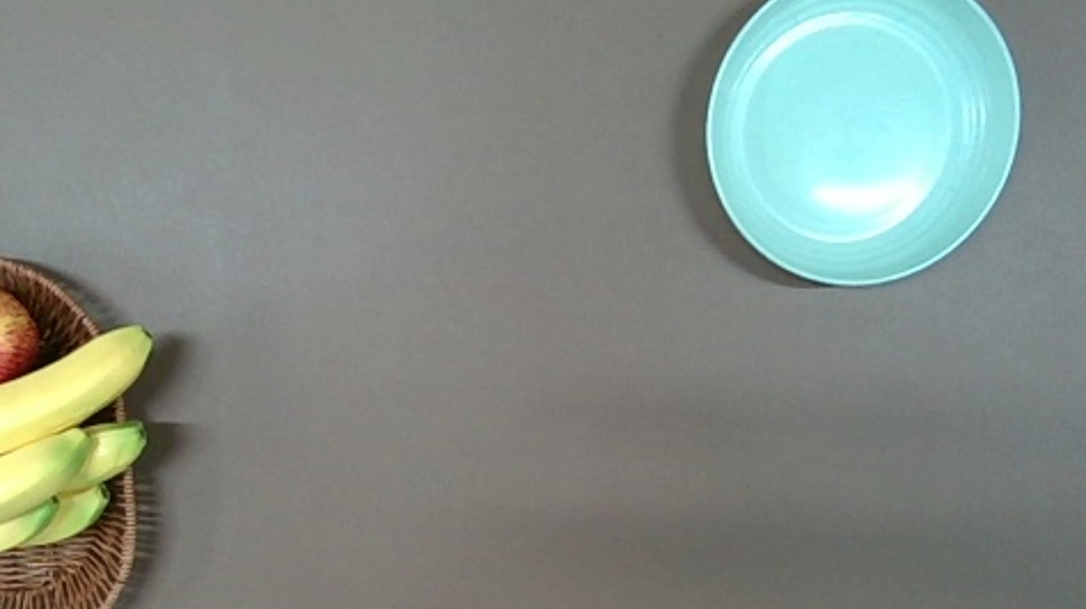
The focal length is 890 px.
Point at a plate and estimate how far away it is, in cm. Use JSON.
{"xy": [862, 111], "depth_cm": 57.8}
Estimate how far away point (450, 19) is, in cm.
57.5
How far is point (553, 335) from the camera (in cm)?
60.6
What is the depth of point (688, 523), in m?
0.625
